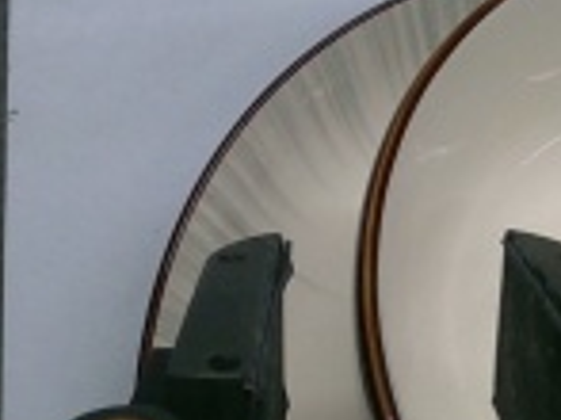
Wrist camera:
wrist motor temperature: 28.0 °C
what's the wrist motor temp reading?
The wrist motor temperature reads 28.0 °C.

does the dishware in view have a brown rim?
Yes, the dishware has a brown rim.

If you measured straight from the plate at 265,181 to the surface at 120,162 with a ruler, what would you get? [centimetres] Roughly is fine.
About 4cm.

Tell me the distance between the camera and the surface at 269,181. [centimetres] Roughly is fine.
About 15cm.

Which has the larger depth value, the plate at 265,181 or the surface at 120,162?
The surface at 120,162.

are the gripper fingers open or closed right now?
open, with a gap between them

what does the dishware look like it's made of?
It looks like glazed ceramic.

